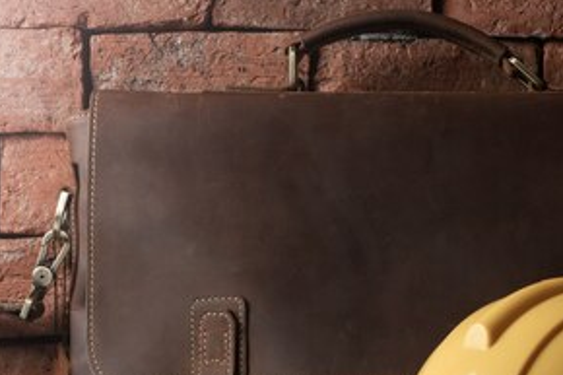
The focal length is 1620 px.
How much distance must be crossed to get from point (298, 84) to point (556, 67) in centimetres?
34

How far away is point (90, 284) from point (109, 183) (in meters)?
0.11

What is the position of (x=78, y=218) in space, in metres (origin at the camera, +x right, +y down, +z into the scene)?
(-0.22, 0.03, 1.79)

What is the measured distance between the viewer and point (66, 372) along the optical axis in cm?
194

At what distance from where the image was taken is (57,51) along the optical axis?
1.99m

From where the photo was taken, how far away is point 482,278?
171cm

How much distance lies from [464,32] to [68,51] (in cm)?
48

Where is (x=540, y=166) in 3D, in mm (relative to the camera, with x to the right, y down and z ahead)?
(273, -22, 1738)

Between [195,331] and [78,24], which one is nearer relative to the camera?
[195,331]

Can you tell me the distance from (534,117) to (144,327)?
0.47 m

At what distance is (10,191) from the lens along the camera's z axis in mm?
1982

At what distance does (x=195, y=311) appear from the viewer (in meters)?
1.70

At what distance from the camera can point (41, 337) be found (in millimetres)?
1962

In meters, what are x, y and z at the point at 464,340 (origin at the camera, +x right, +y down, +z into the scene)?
(0.15, 0.13, 1.33)

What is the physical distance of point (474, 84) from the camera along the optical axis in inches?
78.7

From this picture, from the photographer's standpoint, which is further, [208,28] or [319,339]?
[208,28]

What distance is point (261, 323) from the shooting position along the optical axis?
1.70m

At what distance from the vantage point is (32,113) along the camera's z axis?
1.99 m

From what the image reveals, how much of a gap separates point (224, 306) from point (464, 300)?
250 millimetres

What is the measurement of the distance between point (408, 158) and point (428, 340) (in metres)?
0.20
